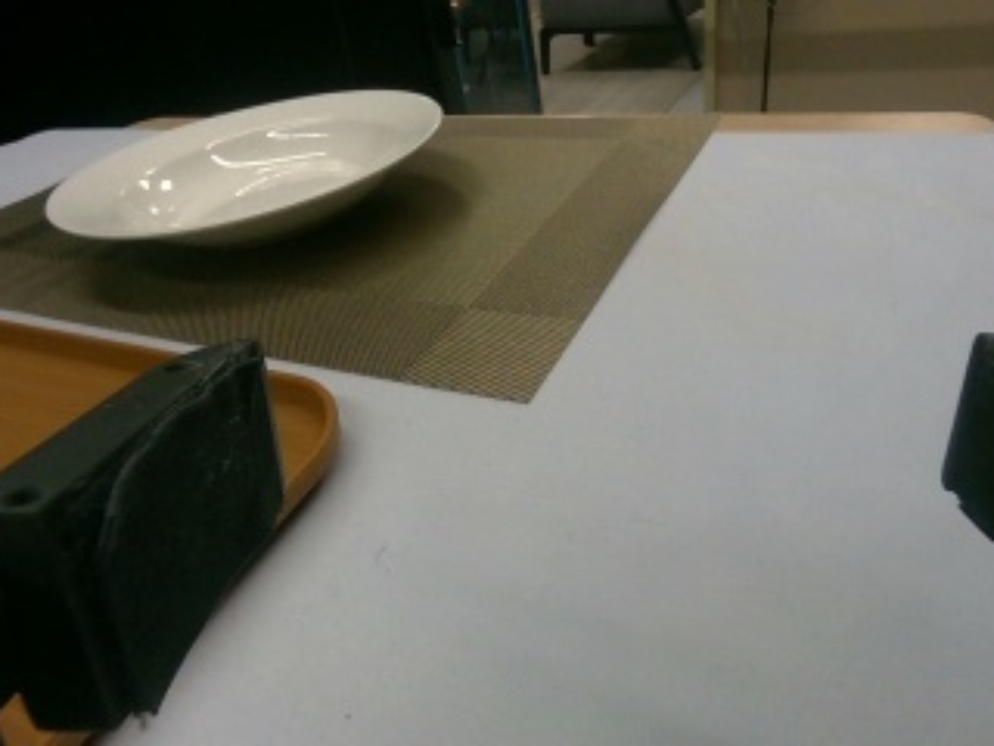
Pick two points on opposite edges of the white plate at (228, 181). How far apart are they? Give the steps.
Physical span: about 19.3 cm
Opposite edges: (53, 224), (436, 128)
Span in pixels = sqrt((436 - 53)^2 + (224 - 128)^2) = 395 px
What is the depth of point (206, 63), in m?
1.117
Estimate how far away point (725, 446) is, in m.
0.197
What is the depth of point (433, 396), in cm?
23.5
